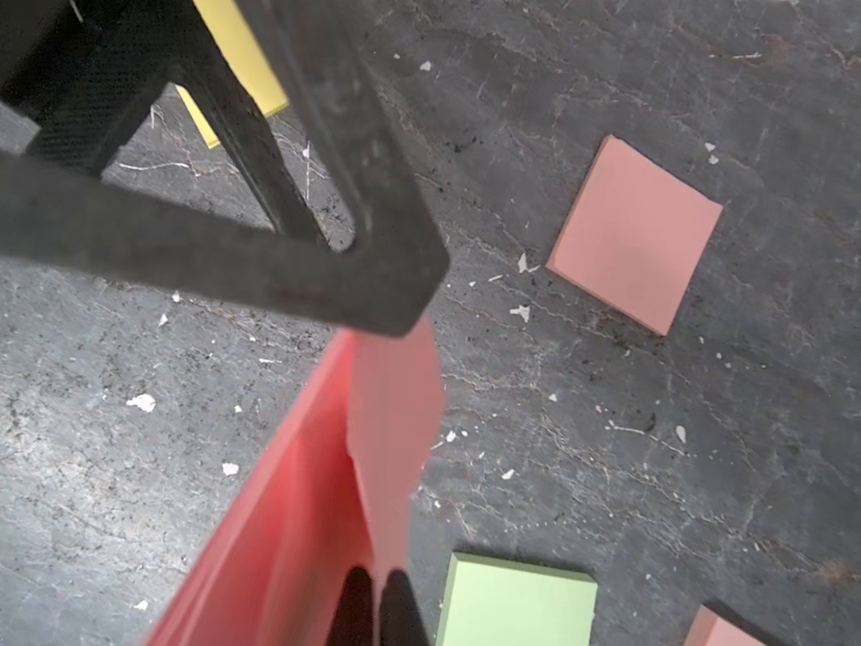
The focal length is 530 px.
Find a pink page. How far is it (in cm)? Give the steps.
Position in the image: (642, 222)
Endpoints: (605, 301), (666, 171)
Size in the image = √((666 - 605)² + (301 - 171)²) = 144 px
Real size ≈ 7.8 cm
Depth = focal length × real size / size in the image = 530 × 7.8 / 144 = 28.7 cm
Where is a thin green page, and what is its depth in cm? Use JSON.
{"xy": [516, 615], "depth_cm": 27.1}
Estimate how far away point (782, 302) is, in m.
0.309
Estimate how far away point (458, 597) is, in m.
0.268
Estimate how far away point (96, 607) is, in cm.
25.3
